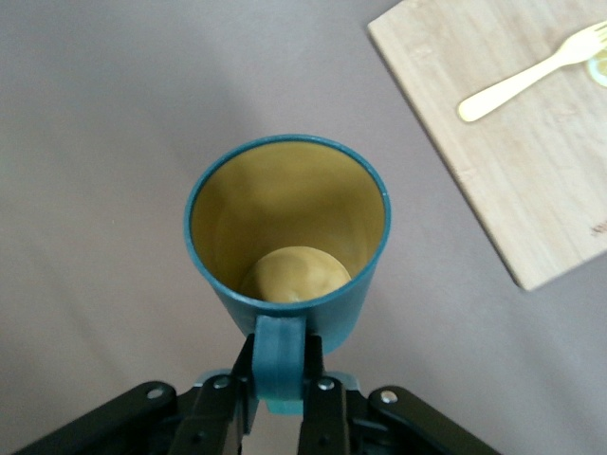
The actual distance between the spot at pixel (534, 409) and the spot at pixel (541, 277) is close to 15.9cm.
The actual distance between the spot at pixel (388, 158) and the board at pixel (502, 132) is close to 11.7cm.
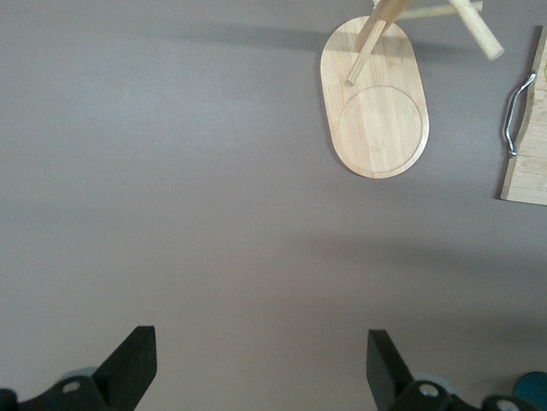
The actual distance between the mug tree at pixel (375, 97) and the spot at pixel (393, 291) is close to 29.5cm.
The actual distance between the spot at pixel (20, 135) and the spot at pixel (153, 58) is close to 23.1cm.
